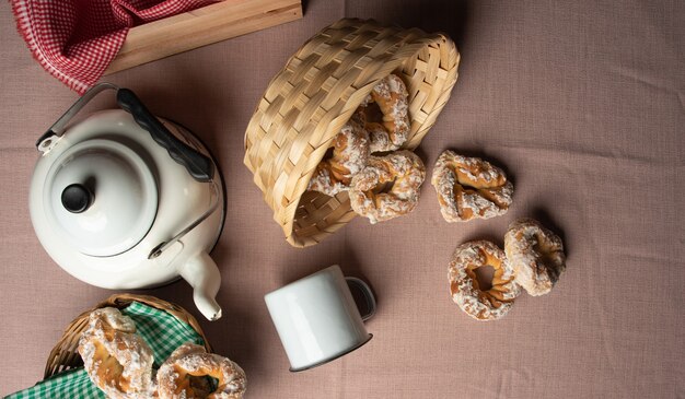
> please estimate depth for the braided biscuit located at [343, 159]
Roughly 81.0 centimetres.
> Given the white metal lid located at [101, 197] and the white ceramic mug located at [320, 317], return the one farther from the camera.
The white ceramic mug.
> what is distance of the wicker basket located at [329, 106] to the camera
Roughly 73.1 centimetres.
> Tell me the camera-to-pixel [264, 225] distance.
Roughly 88.9 centimetres.
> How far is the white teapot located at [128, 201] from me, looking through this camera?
Roughly 71.6 centimetres.
